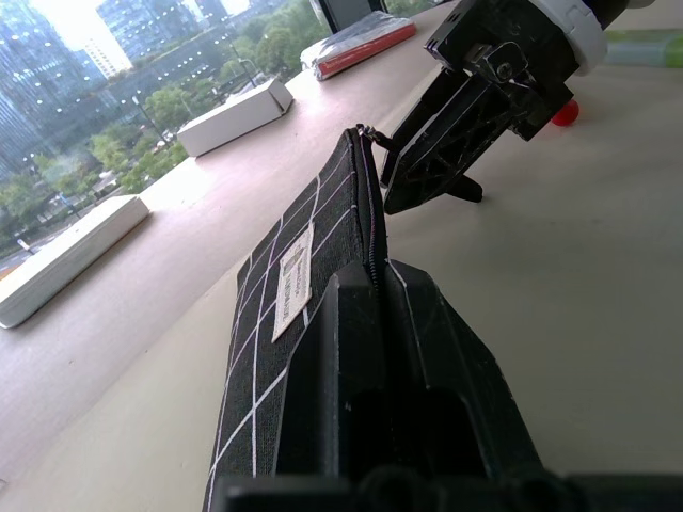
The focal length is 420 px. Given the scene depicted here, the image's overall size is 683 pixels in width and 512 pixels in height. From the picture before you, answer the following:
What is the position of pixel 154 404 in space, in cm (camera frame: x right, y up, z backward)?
(-9.2, -7.3, -20.9)

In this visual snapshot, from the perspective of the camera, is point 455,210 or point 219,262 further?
point 219,262

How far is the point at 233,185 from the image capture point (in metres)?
0.42

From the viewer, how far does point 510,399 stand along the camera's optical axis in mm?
64

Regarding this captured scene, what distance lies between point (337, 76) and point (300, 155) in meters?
0.24

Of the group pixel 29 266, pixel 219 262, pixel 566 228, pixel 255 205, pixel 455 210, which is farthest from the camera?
pixel 29 266

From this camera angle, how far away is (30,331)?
36.9cm

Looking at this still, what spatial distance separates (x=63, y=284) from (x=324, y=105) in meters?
0.34

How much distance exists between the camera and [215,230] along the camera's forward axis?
349 mm

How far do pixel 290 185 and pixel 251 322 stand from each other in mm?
193

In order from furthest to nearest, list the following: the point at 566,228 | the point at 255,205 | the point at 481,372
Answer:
the point at 255,205 > the point at 566,228 > the point at 481,372

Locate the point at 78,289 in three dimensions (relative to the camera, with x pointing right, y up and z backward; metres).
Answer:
(-0.246, -0.029, -0.394)

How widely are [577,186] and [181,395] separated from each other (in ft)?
0.69

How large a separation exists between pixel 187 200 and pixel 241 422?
367mm

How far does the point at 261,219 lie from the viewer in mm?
321

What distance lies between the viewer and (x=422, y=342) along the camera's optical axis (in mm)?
67

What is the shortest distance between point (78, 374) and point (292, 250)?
0.624ft

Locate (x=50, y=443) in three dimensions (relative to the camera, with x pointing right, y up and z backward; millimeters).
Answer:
(-156, -100, -225)

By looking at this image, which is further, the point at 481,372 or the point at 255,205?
the point at 255,205

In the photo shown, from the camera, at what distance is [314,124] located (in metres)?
0.45

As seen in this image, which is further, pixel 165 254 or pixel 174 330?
pixel 165 254

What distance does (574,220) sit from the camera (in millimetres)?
174

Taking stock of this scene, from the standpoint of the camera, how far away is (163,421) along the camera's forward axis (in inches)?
7.72
